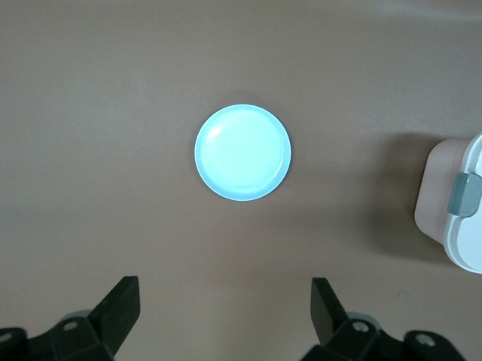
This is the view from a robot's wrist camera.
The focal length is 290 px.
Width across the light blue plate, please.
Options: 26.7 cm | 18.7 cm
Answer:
18.7 cm
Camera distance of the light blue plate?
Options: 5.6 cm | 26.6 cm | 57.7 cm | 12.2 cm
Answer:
57.7 cm
